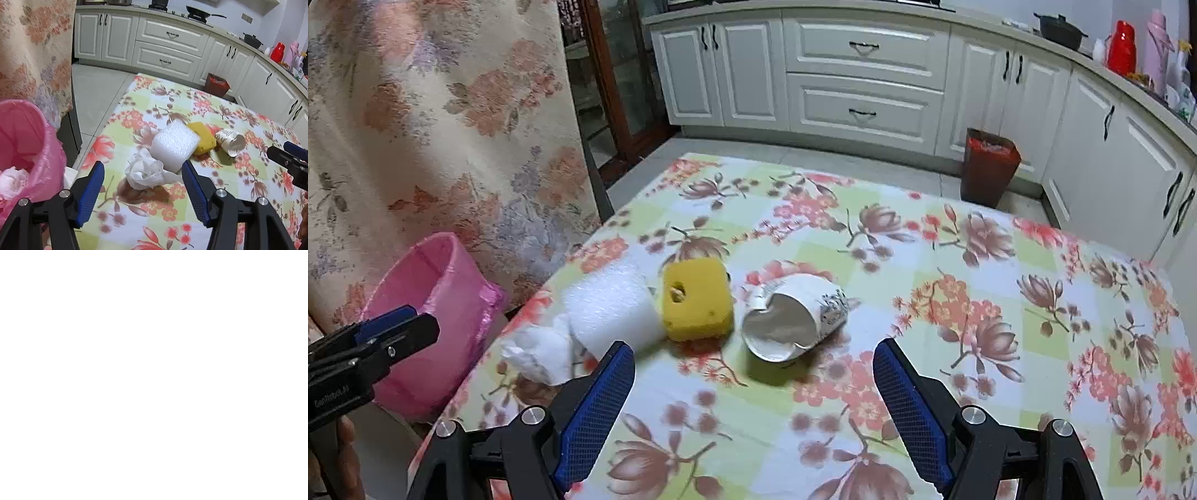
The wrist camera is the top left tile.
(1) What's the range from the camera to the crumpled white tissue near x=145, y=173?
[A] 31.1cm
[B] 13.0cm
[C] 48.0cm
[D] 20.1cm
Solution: D
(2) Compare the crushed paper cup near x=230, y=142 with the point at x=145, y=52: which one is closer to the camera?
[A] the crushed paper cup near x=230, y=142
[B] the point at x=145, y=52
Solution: A
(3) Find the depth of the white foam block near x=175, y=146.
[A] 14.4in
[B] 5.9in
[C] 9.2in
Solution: C
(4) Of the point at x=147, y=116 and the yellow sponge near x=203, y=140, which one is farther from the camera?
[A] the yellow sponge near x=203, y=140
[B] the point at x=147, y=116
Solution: B
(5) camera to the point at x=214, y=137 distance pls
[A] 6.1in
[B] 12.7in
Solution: B
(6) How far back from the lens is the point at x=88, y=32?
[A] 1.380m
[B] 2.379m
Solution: A
